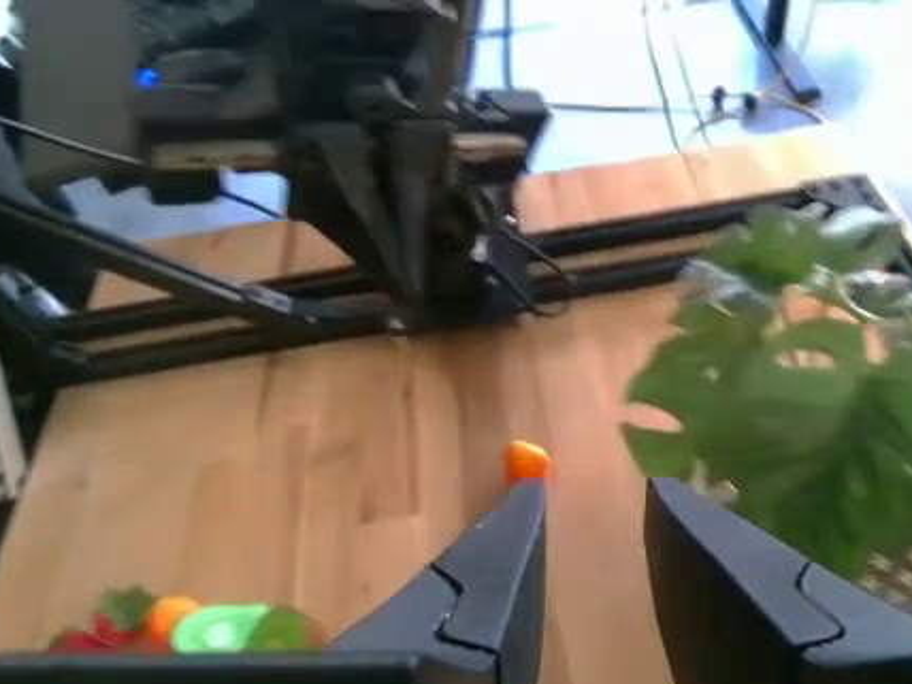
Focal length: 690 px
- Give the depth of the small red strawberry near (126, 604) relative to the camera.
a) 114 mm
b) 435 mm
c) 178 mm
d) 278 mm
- b)
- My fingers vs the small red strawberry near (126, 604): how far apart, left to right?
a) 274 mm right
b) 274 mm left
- b)
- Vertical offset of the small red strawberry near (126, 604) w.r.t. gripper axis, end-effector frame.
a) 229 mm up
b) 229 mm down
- b)
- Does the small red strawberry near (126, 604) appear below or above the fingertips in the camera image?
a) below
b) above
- a)
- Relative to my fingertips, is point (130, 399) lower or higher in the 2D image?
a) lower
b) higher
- b)
